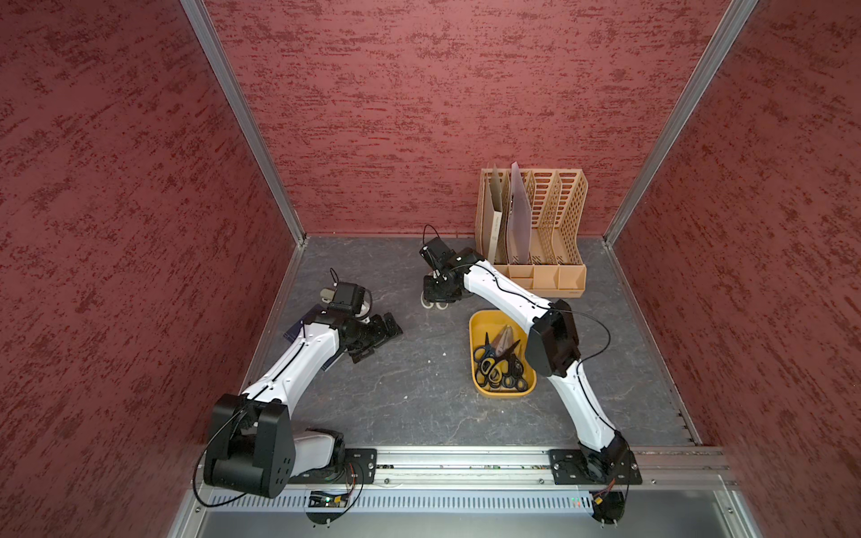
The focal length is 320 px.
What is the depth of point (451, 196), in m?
1.131
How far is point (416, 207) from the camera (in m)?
1.174
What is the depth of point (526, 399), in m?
0.859
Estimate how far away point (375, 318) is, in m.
0.782
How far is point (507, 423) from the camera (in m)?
0.823
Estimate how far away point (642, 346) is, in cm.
96.6
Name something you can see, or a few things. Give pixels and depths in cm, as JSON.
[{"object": "translucent purple document folder", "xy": [519, 246], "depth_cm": 119.0}, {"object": "aluminium base rail", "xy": [414, 465], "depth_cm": 77.2}]
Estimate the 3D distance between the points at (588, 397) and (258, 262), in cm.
96.1
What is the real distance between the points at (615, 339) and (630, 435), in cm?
26.7
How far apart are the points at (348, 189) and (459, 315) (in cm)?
56.7
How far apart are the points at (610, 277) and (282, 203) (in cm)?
116.6
